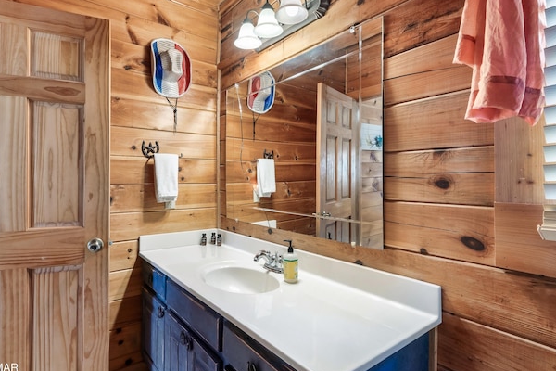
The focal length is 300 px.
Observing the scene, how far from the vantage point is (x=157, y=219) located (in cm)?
186

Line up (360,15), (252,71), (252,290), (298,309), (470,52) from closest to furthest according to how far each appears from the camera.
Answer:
(470,52) → (298,309) → (360,15) → (252,290) → (252,71)

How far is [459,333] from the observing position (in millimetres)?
949

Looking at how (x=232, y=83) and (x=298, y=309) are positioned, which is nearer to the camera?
(x=298, y=309)

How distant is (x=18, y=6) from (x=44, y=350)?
1519 mm

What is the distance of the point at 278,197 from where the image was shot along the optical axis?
1.65m

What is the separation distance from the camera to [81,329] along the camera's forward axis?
4.64 feet

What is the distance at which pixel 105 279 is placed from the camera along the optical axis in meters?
1.45

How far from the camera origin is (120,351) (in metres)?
1.76

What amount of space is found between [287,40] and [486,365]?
1562 mm

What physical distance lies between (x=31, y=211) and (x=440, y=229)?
1.66m

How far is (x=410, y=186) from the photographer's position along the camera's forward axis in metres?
1.07

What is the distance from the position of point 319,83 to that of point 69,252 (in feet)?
4.56

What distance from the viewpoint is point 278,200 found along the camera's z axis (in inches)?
64.8

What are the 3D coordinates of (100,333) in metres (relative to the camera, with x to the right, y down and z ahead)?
(-0.87, 0.72, 1.46)

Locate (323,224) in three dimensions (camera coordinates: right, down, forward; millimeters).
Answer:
(208, 179, 1370)

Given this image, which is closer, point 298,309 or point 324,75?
point 298,309

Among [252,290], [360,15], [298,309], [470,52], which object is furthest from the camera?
[252,290]

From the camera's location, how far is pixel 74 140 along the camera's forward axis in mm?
1388

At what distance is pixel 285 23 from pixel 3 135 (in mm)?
1339

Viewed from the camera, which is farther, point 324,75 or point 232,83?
point 232,83

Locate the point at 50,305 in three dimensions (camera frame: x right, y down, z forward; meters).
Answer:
(-1.04, 0.55, 1.35)

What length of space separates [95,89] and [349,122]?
1.18 meters
